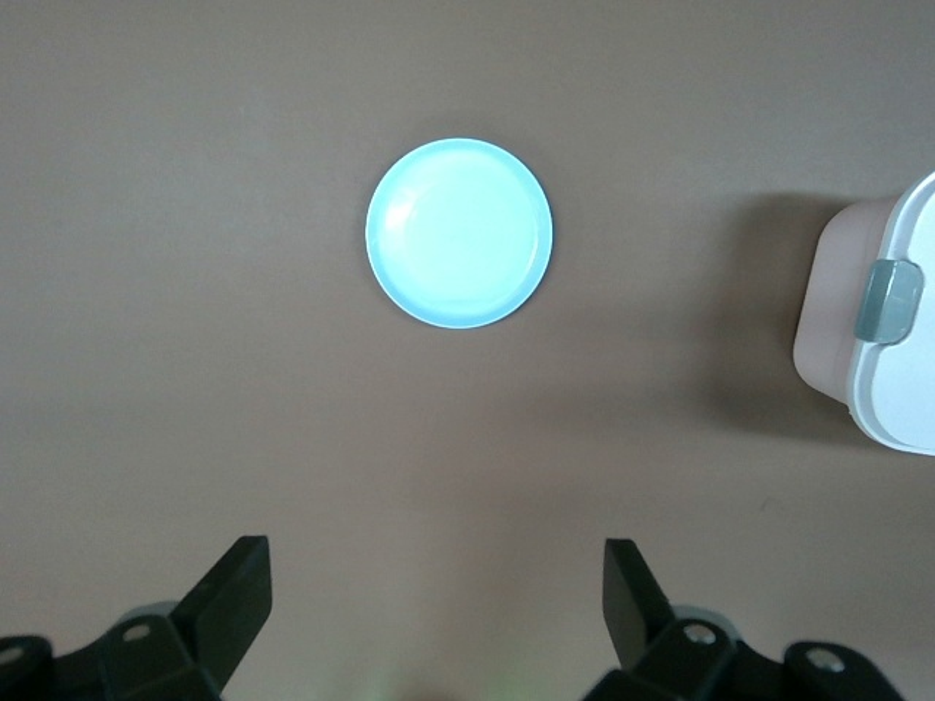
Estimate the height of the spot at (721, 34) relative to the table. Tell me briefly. It's 0.0 cm up.
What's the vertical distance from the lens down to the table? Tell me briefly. It's 59.7 cm up.
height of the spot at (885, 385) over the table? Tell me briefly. It's 15.8 cm up.
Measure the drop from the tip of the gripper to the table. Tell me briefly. The tips are 44.8 cm up.
